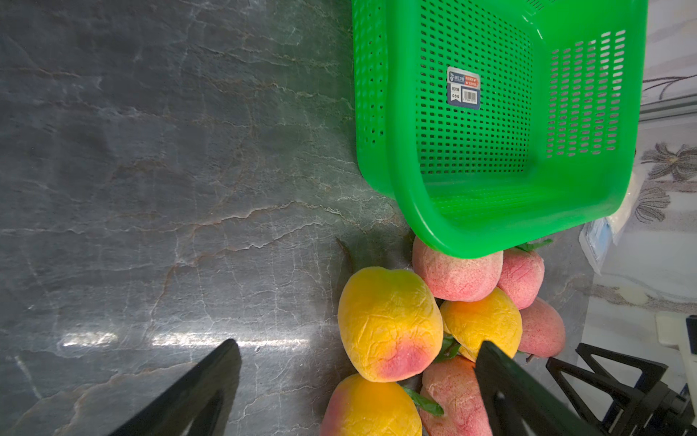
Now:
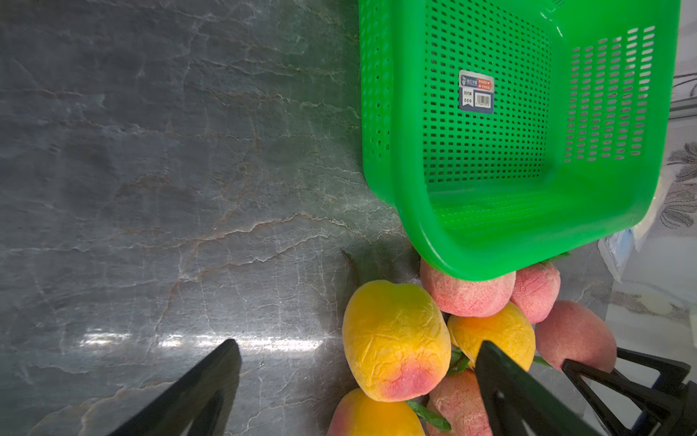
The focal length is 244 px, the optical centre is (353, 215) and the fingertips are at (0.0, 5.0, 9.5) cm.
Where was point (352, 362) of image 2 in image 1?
[348, 344]
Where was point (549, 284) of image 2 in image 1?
[534, 270]
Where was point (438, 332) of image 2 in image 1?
[431, 312]
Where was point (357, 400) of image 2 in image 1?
[353, 384]
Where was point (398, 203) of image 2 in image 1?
[393, 181]
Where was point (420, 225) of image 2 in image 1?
[414, 202]
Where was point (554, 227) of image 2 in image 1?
[537, 213]
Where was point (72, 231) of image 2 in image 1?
[67, 213]
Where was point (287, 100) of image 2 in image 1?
[283, 89]
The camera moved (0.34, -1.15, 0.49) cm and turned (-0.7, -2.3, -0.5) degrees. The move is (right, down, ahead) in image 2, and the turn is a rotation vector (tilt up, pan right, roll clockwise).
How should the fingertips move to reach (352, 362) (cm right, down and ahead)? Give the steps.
Same point in image 1: (348, 344)
Lens distortion: small
Corrected for the turn = (348, 344) rotated by (0.7, 2.3, 0.5) degrees = (357, 340)
Shift in y = 340 - 362 = -22 px
Pixels from centre = 340 - 215 = 125 px
Depth = (focal length · move down - pixels from centre · move ahead) / shift = (244 · (-1.15) - 125 · 0.49) / (-22) = (-280.6 - 61.25) / (-22) = -341.85 / (-22) = 15.5 cm
Right of the camera ≈ -0.1 cm
Down from the camera ≈ 8.7 cm
Offset = (right, down, depth) - fingertips = (-0.1, 8.7, 15.5) - (0.0, 5.0, 9.5) = (-0.1, 3.7, 6.0) cm
Would the fingertips close on that exact spot? no
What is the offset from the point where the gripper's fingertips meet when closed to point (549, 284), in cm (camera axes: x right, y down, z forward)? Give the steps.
Same point in image 1: (534, 270)
Lens distortion: small, but non-square pixels can throw off triangulation
Depth by eye ≈ 24.1 cm
Right of the camera ≈ 19.5 cm
Down from the camera ≈ 6.4 cm
Offset = (right, down, depth) - fingertips = (19.5, 6.4, 24.1) - (0.0, 5.0, 9.5) = (19.5, 1.4, 14.6) cm
Would the fingertips close on that exact spot? no
